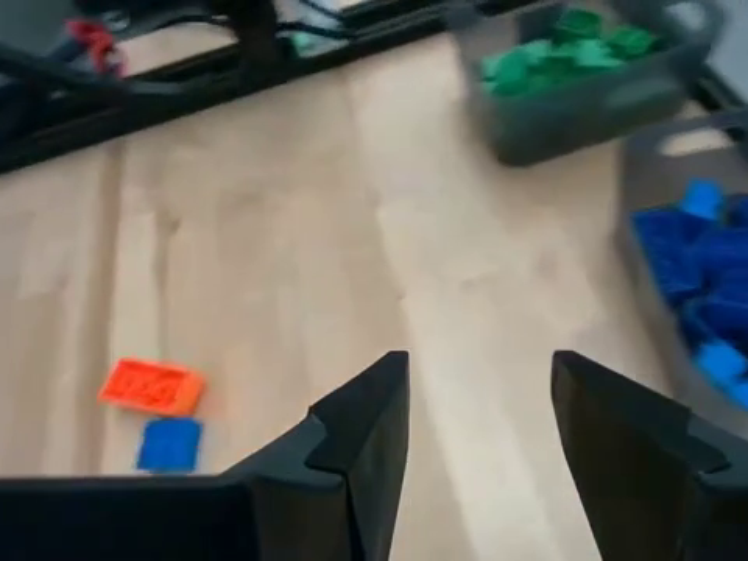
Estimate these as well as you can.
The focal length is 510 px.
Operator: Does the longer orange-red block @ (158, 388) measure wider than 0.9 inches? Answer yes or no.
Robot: yes
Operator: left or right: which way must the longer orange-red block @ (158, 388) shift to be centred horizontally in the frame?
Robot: right
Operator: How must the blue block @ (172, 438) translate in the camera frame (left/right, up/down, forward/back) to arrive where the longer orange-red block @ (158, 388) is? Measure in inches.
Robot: left 0.8 inches / up 1.2 inches / forward 0.7 inches
